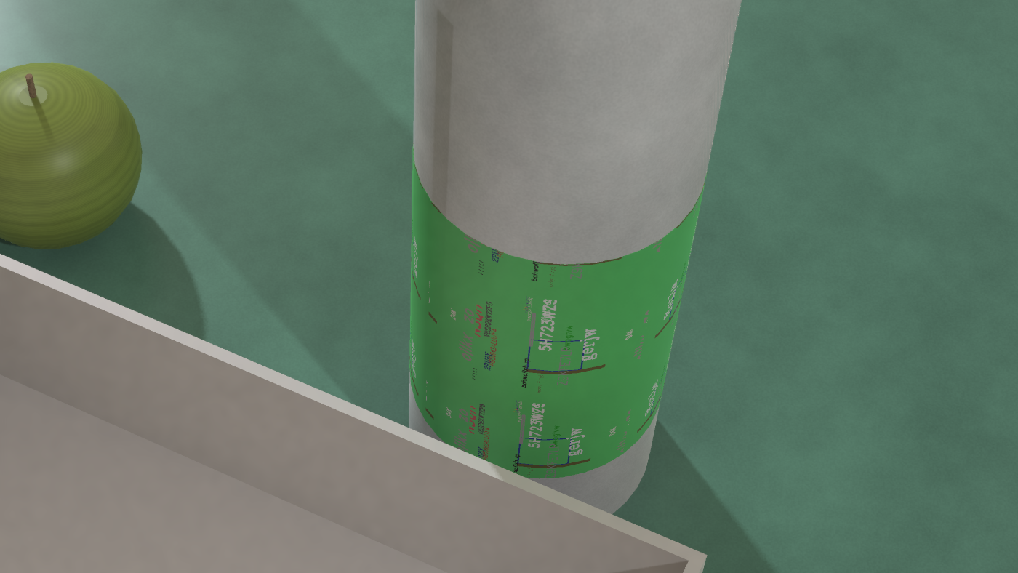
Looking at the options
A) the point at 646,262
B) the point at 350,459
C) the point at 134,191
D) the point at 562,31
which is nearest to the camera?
the point at 562,31

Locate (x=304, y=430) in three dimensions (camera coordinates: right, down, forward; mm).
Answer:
(-67, 47, 616)

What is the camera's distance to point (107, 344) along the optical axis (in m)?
0.633

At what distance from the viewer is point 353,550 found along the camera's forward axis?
649 millimetres

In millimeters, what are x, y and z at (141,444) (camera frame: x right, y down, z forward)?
(-131, 56, 671)

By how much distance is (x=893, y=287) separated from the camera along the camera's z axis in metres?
0.735

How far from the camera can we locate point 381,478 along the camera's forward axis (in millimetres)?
617

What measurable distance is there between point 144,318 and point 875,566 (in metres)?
0.266

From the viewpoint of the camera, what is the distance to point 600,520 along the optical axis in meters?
0.578

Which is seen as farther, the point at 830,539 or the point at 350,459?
the point at 830,539

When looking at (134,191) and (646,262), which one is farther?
(134,191)

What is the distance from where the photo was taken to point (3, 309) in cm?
64.7

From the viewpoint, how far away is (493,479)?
1.924 feet

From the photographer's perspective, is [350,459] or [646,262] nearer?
[646,262]

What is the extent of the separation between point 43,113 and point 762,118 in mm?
294

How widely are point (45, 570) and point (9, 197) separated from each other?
0.451 ft

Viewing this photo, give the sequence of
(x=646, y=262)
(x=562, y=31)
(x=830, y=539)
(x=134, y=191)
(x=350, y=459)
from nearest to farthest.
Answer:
(x=562, y=31) < (x=646, y=262) < (x=350, y=459) < (x=830, y=539) < (x=134, y=191)

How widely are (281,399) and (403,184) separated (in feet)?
0.553

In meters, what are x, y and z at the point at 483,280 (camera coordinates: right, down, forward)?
(-0.007, -0.002, 0.551)

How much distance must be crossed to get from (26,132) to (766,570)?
305 mm

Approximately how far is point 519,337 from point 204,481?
0.156 meters

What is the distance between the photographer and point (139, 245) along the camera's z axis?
729 mm

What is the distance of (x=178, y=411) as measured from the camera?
64.6 cm
